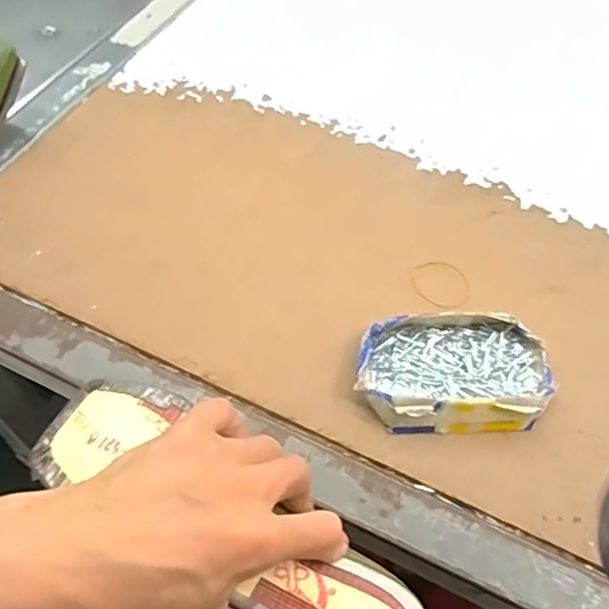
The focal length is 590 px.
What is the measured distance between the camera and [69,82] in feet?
1.961

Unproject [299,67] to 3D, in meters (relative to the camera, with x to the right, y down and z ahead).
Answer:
(-0.005, -0.257, 0.644)

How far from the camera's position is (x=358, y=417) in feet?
1.332

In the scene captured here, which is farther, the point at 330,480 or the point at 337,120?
the point at 337,120

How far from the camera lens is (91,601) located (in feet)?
0.745

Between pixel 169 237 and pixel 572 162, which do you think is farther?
pixel 572 162

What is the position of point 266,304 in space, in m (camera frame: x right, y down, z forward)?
(-0.029, 0.000, 0.457)

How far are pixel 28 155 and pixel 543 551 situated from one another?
52.5 centimetres

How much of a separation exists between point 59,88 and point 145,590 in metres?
0.518

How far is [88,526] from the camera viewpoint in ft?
0.769

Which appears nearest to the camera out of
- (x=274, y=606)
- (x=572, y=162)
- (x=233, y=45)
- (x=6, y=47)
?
(x=274, y=606)

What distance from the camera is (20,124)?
558 mm

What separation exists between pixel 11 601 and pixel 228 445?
0.105 meters

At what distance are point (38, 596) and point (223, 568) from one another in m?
0.069

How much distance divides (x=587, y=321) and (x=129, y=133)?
0.438 meters

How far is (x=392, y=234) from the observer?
20.00 inches

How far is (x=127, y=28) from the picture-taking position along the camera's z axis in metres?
0.657

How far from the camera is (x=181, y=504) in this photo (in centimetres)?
25.1

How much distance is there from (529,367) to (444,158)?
234 millimetres

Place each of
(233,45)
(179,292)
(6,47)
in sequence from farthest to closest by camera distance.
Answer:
(233,45) → (6,47) → (179,292)

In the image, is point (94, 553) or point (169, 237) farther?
point (169, 237)

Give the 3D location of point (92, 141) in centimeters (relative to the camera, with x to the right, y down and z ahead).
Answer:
(-19.9, -15.3, 55.7)

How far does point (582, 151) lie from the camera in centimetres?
58.4
